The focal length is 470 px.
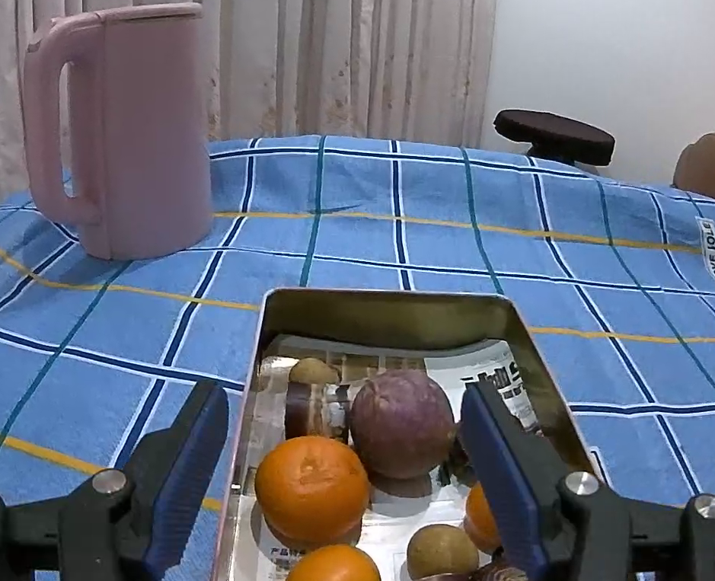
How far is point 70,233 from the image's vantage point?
39.0cm

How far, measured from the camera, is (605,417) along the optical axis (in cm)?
25.2

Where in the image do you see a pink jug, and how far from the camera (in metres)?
[116,132], 0.319 metres

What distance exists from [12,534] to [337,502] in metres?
0.13

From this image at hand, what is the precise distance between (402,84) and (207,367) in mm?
1777

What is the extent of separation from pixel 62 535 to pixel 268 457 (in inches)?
5.08

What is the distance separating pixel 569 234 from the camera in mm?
452

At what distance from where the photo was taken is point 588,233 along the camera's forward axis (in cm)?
45.4

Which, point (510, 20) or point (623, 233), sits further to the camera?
point (510, 20)

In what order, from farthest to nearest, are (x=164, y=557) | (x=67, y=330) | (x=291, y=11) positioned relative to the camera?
(x=291, y=11)
(x=67, y=330)
(x=164, y=557)

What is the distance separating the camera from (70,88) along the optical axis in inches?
11.71

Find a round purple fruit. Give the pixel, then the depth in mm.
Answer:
(402, 423), 192 mm

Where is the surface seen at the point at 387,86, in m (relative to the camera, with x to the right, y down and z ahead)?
(0.125, -0.801, 1.722)

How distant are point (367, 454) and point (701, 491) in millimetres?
199

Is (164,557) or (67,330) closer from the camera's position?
(164,557)

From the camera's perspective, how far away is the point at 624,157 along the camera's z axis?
227.8 cm

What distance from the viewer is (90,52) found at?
0.28 meters

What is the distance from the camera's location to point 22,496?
0.556 feet

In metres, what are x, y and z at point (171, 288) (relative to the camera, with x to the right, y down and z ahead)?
(-0.141, -0.001, 0.337)

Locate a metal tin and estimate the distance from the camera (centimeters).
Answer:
[391,304], 27.7 centimeters
